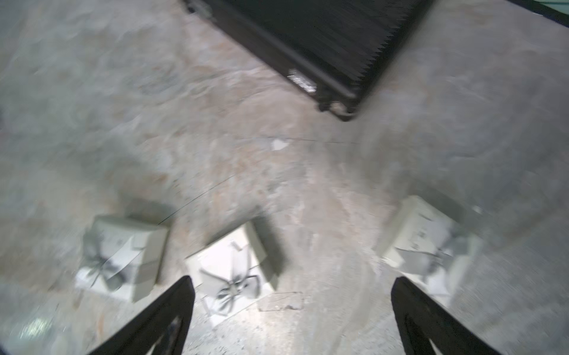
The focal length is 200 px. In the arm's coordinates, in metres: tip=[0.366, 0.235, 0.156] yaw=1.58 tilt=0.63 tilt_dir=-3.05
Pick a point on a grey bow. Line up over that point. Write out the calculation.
Grey bow: pixel (224, 290)
Spot straight below the gripper: (297, 240)
Gap right in the image ≈ -0.075 m
Gap up in the image ≈ -0.042 m
Image right, in the arm's axes = (cos(yaw), sin(yaw)) = (cos(1.58), sin(1.58)) = (-0.009, 1.000)
Image up, in the arm's axes = (-sin(yaw), cos(yaw)) = (-1.000, -0.009)
Move = gap right × image right + gap up × image up = -0.075 × (-0.009, 1.000) + (-0.042) × (-1.000, -0.009) = (0.043, -0.075) m
Goal = tip + move = (0.366, 0.235) + (0.043, -0.075) = (0.409, 0.160) m
Distance to move = √(0.043² + (-0.075)²) = 0.086 m
Already lined up (within 0.02 m)? 0.086 ≥ 0.02, so no
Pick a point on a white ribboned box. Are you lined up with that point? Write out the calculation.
White ribboned box: pixel (212, 259)
Spot straight below the gripper: (297, 240)
Gap right in the image ≈ -0.090 m
Gap up in the image ≈ -0.014 m
Image right, in the arm's axes = (cos(yaw), sin(yaw)) = (cos(1.58), sin(1.58)) = (-0.009, 1.000)
Image up, in the arm's axes = (-sin(yaw), cos(yaw)) = (-1.000, -0.009)
Move = gap right × image right + gap up × image up = -0.090 × (-0.009, 1.000) + (-0.014) × (-1.000, -0.009) = (0.015, -0.090) m
Goal = tip + move = (0.366, 0.235) + (0.015, -0.090) = (0.381, 0.145) m
Distance to move = √(0.015² + (-0.090)²) = 0.091 m
Lined up (within 0.02 m)? 0.091 ≥ 0.02, so no
